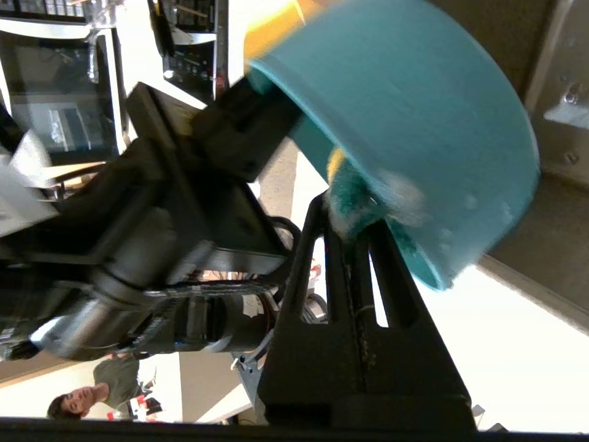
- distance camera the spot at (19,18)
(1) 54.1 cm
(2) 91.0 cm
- 2
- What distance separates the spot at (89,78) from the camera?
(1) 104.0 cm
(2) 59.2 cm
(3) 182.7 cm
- 1
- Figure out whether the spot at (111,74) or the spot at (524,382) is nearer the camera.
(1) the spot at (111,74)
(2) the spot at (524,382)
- 2
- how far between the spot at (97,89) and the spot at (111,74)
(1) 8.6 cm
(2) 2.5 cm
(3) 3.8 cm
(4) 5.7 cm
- 4
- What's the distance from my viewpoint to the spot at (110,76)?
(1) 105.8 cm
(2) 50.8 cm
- 1
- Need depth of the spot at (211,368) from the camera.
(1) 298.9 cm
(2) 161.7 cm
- 2
